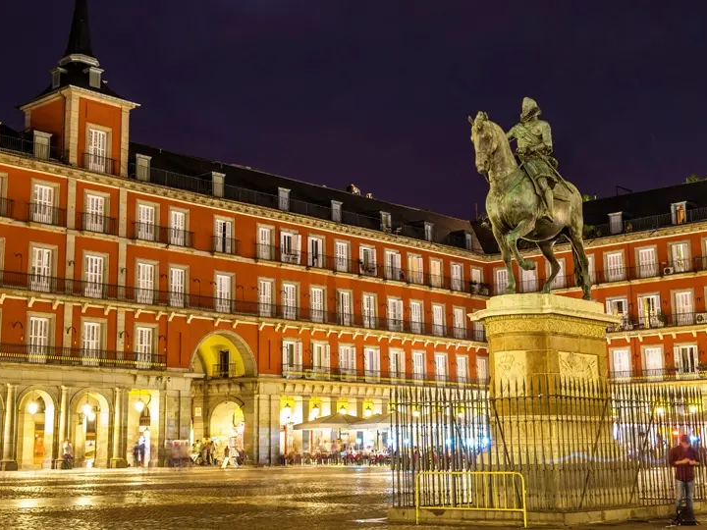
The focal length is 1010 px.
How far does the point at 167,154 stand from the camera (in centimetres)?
5346

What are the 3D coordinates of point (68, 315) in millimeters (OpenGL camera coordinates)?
(-12557, -2226, -44444)

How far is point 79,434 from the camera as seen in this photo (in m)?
47.8

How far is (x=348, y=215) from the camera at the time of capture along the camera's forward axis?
59.1m

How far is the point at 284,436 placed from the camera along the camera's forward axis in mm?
53756

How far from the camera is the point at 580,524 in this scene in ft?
40.3

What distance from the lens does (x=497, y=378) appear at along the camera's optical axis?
14.0m

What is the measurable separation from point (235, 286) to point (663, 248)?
2573 cm

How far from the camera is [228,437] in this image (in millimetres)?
54017

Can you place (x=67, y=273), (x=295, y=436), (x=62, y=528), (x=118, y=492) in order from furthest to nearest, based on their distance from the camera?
(x=295, y=436)
(x=67, y=273)
(x=118, y=492)
(x=62, y=528)

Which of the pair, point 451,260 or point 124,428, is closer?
point 124,428

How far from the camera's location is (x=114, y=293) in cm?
4635

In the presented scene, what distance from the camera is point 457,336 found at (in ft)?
211

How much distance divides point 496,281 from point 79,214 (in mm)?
31156

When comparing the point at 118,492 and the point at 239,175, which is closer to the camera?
the point at 118,492

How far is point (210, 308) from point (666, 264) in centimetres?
2718

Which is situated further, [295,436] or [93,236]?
[295,436]

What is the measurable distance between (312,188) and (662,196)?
21684 mm

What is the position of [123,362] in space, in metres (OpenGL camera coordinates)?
(-10.47, -4.44, -45.95)

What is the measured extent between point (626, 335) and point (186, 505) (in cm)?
4736

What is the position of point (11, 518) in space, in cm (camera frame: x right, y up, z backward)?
(-489, -363, -1441)

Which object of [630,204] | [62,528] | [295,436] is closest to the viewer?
[62,528]

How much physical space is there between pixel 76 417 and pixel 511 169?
33.9m
